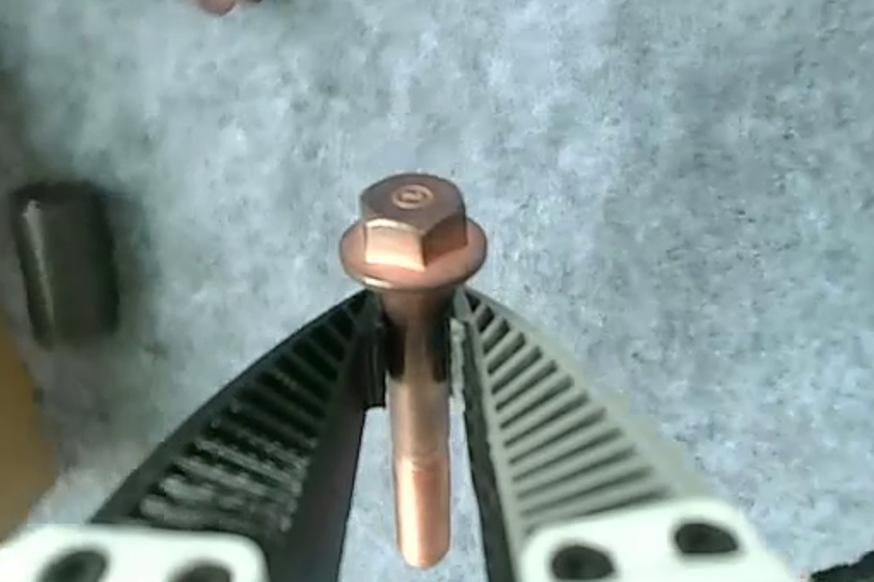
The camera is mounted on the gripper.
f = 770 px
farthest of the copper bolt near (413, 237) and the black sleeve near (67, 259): black sleeve
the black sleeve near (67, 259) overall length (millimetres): 36
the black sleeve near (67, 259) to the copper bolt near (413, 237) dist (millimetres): 96
